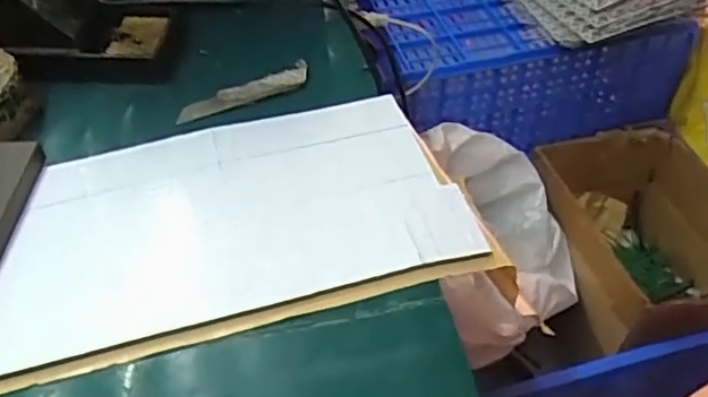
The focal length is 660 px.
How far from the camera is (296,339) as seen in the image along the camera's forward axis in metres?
0.35

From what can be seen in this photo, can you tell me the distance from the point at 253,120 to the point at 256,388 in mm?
194

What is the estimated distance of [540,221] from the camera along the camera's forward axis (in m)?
0.99

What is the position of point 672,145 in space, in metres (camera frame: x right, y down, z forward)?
(0.541, -0.090, 1.107)

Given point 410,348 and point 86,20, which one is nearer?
point 410,348

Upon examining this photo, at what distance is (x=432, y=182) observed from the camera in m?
0.42

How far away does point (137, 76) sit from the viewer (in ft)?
1.68

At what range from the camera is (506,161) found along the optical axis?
0.98m

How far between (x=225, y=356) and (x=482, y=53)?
81.8cm

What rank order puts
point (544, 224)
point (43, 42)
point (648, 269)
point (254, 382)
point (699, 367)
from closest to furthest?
point (254, 382) < point (43, 42) < point (699, 367) < point (544, 224) < point (648, 269)

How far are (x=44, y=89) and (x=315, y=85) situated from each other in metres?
0.20

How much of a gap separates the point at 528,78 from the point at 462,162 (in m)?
0.22

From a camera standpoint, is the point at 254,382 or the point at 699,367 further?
the point at 699,367

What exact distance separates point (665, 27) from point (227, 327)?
983 millimetres

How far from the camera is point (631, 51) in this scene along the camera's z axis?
1.08m

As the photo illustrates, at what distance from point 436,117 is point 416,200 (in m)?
0.70

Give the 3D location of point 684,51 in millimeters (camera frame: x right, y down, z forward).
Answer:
(579, -258, 1136)

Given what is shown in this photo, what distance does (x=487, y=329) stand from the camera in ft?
2.59

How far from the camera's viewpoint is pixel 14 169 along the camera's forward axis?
41.7cm

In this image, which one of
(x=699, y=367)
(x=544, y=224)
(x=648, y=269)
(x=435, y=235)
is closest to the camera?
(x=435, y=235)

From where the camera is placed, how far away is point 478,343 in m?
0.80

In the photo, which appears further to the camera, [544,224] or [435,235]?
[544,224]

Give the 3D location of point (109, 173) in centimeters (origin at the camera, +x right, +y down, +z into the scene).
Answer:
(-15.7, -1.6, 42.7)
